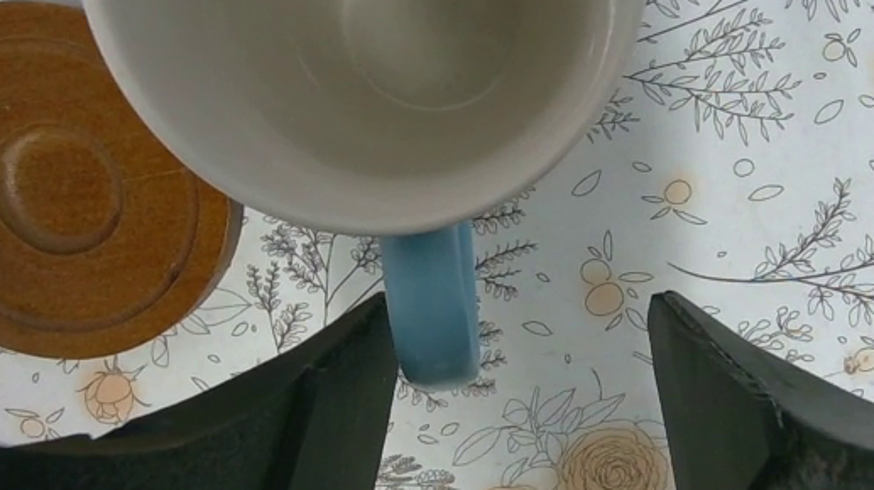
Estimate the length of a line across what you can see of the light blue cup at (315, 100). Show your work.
True size ≈ 7.0 cm
Edges: (129, 100), (606, 100)
Size in the image = 606 - 129 = 477 px
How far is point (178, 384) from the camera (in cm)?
22.2
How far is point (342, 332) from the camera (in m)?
0.117
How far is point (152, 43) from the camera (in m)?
0.099
